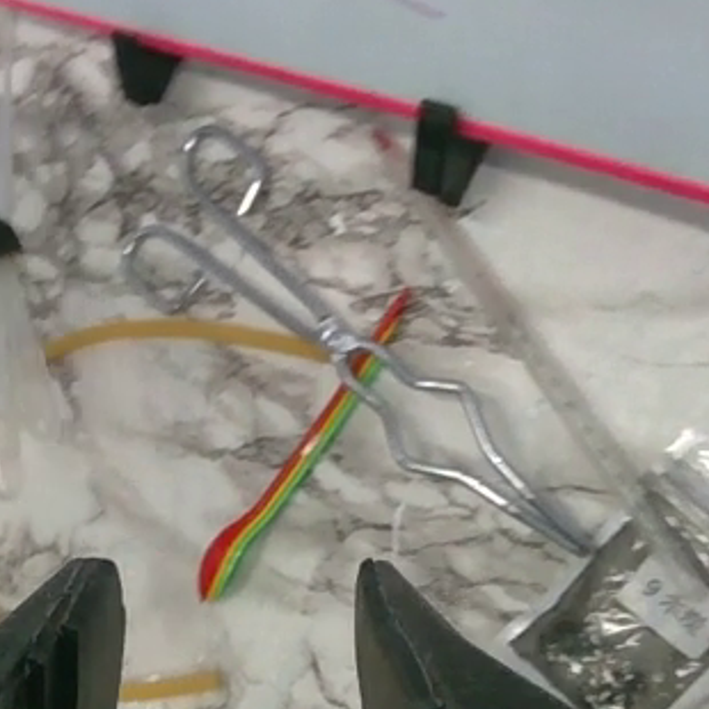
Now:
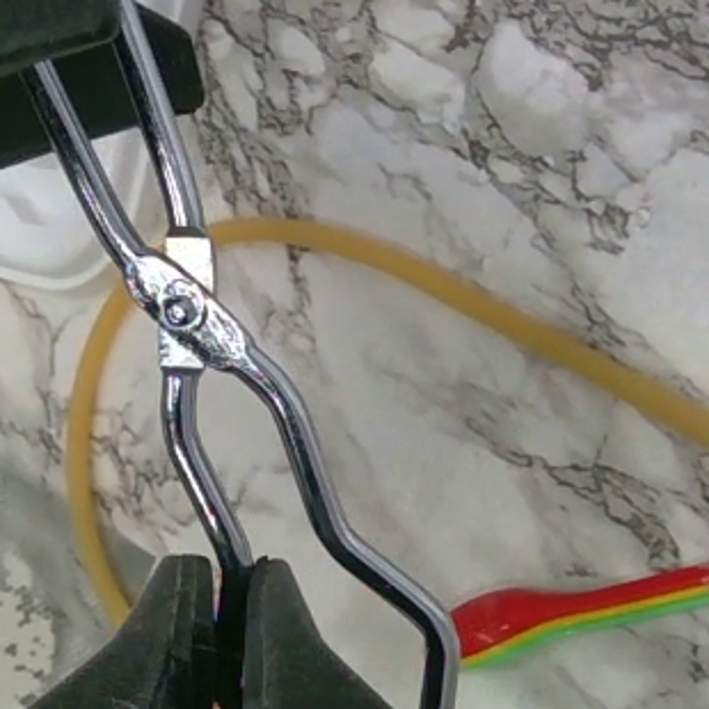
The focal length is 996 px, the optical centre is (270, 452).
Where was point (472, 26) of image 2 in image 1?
[128, 222]
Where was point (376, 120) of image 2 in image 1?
[91, 291]
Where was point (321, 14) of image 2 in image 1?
[48, 244]
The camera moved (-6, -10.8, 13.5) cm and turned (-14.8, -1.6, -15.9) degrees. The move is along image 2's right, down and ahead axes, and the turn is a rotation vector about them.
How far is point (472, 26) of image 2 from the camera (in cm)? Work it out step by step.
In image 1: (128, 222)
Lens distortion: small
Without the rotation = (128, 222) rotated by (14.8, 1.6, 15.9) degrees = (256, -100)
Disparity in x = 256 − 472 = -216 px
Pixels from centre = 256 − 270 = -14 px
Depth = (focal length × move right − pixels from centre × move ahead) ÷ disparity = (996 × (-6) − (-14) × 13.5) ÷ (-216) = (-5976 − (-189)) ÷ (-216) = -5787 ÷ (-216) = 26.8 cm
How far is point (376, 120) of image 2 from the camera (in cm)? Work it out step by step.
In image 1: (91, 291)
Lens distortion: small
Without the rotation = (91, 291) rotated by (14.8, 1.6, 15.9) degrees = (198, -31)
Disparity in x = 198 − 376 = -178 px
Pixels from centre = 198 − 270 = -72 px
Depth = (focal length × move right − pixels from centre × move ahead) ÷ disparity = (996 × (-6) − (-72) × 13.5) ÷ (-178) = (-5976 − (-972)) ÷ (-178) = -5004 ÷ (-178) = 28.1 cm
